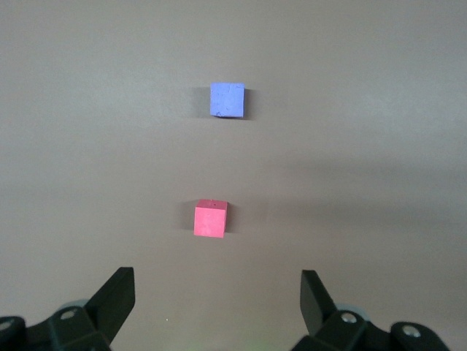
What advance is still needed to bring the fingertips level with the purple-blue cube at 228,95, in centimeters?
roughly 36.9 cm
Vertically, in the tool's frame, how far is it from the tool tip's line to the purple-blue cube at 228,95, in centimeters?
18.2 cm up
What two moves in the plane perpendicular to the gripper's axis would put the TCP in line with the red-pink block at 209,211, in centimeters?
4.1 cm left; 3.7 cm down
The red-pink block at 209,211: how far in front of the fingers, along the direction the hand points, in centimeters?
roughly 39.0 cm
